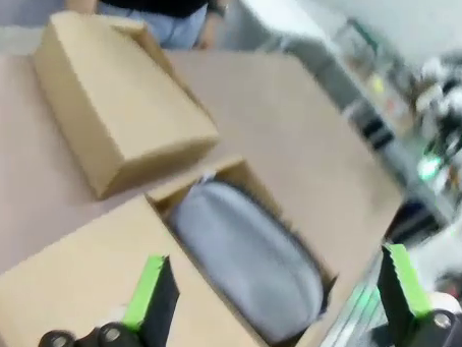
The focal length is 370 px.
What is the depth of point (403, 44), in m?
3.17
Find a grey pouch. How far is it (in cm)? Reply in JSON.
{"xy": [252, 258], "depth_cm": 39.6}
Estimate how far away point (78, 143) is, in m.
0.41
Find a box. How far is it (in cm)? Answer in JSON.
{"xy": [132, 123], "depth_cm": 40.1}
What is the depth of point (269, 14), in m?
1.38
